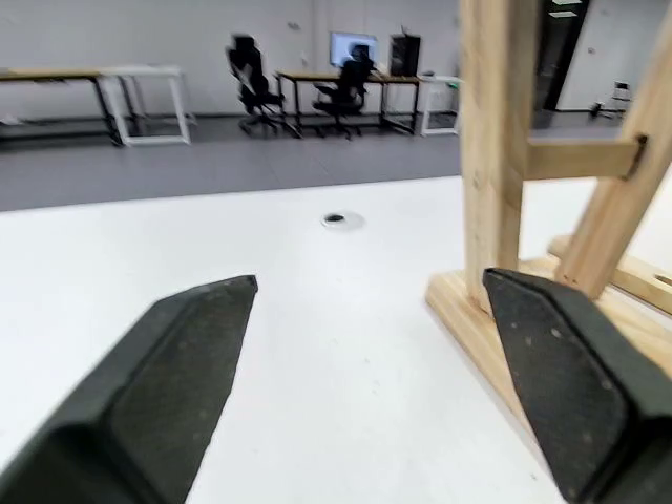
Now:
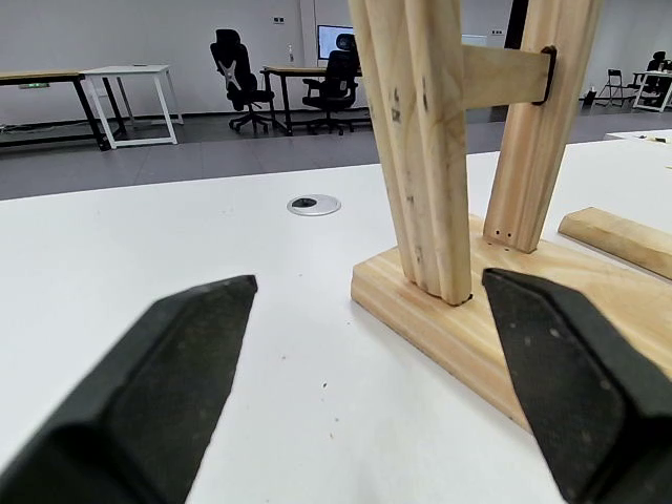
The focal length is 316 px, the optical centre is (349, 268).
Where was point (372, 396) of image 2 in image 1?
[401, 377]
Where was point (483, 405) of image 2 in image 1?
[483, 387]
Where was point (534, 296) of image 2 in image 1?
on the gripper
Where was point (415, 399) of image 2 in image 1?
[433, 381]
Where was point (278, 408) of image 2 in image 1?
[334, 383]
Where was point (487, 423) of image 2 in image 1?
[486, 399]
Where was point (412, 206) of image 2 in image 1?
moved
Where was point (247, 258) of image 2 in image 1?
[292, 268]
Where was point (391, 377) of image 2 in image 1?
[414, 365]
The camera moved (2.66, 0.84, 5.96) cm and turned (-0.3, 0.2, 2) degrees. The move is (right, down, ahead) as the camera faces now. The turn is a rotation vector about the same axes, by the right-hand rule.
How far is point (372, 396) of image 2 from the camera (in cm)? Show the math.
In image 1: (401, 377)
Lens distortion: small
Without the rotation = (401, 377) rotated by (0.3, -0.2, -2) degrees = (404, 373)
Disparity in x = 404 - 372 = 32 px
Pixels from centre = 404 - 349 = 55 px
Depth = (focal length × move right - pixels from centre × move ahead) / disparity = (316 × 2.66 - 55 × 5.96) / 32 = (840.56 - 327.8) / 32 = 512.76 / 32 = 16.0 cm
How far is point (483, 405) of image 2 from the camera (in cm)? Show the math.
In image 1: (483, 387)
Lens distortion: small
Without the rotation = (483, 387) rotated by (0.3, -0.2, -2) degrees = (485, 380)
Disparity in y = 380 - 405 = -25 px
Pixels from centre = 380 - 268 = 112 px
Depth = (focal length × move down - pixels from centre × move ahead) / disparity = (316 × 0.84 - 112 × 5.96) / (-25) = (265.44 - 667.52) / (-25) = -402.08 / (-25) = 16.1 cm
